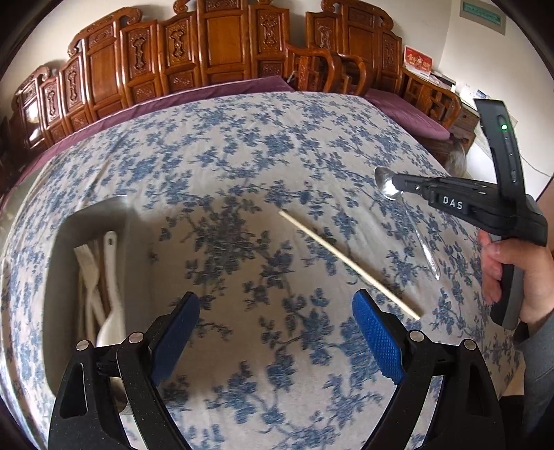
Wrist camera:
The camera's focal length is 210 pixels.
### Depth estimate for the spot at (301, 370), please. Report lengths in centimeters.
15.0 cm.

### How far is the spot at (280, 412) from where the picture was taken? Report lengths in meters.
0.128 m.

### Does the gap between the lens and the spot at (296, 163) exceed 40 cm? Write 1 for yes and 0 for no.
0

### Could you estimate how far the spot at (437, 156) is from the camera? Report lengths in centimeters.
85.5 cm.

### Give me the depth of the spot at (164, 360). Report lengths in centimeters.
6.7 cm.

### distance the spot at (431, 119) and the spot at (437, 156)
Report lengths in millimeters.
208 mm.

